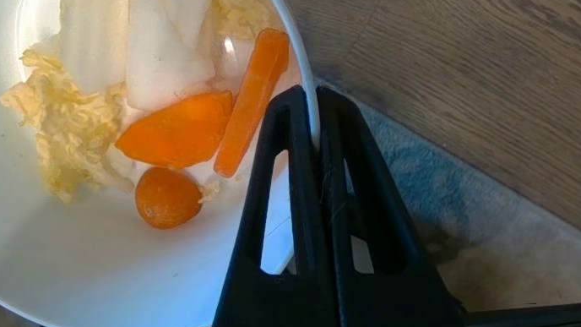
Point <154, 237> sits 16.7 cm from the camera.
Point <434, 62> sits 72.2 cm from the camera.
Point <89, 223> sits 16.7 cm from the camera.
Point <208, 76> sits 15.4 cm from the camera.
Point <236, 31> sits 15.1 cm from the camera.
